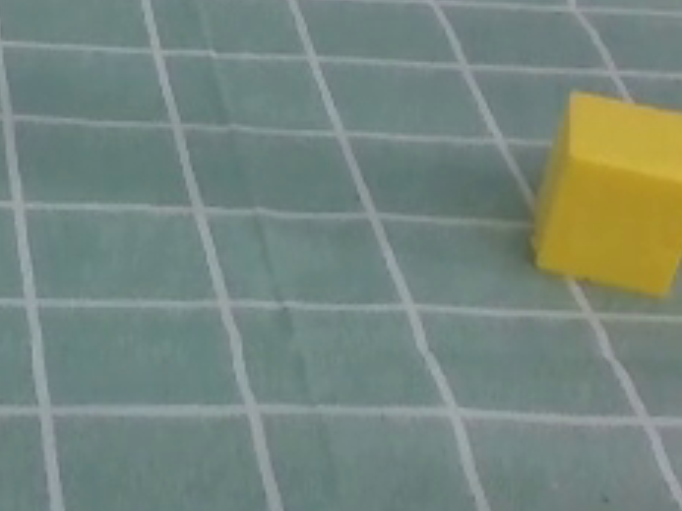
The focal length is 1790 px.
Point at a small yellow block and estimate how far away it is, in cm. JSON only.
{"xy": [624, 181], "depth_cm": 46.4}
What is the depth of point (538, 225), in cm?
48.8
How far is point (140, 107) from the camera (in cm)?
52.5
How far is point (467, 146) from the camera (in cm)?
53.1
